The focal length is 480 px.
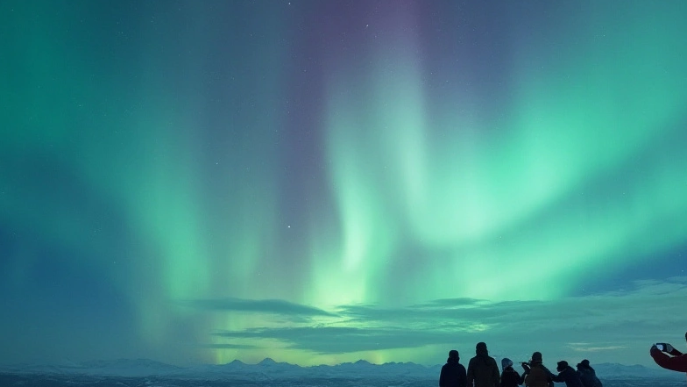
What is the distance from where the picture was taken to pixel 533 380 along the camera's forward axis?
12738 millimetres

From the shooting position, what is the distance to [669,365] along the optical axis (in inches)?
256

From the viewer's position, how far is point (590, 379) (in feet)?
41.8

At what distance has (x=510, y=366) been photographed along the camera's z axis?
13197mm

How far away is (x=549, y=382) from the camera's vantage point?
1265 cm

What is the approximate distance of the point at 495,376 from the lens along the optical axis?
41.8 feet

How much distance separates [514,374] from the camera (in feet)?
43.3
